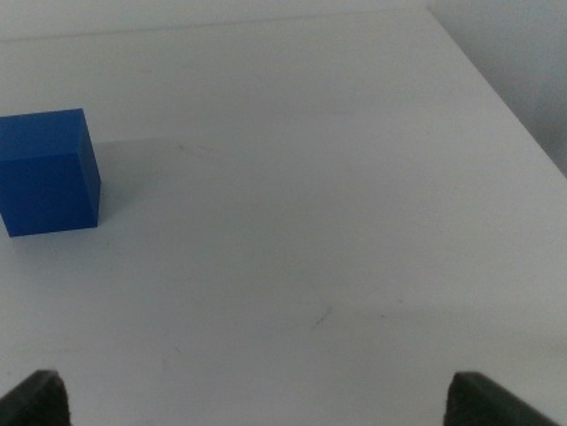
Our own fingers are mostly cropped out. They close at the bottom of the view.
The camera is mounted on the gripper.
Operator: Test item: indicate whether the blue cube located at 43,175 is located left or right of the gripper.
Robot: Looks like left.
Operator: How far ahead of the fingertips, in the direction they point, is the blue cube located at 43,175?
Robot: The blue cube located at 43,175: 9.1 inches.
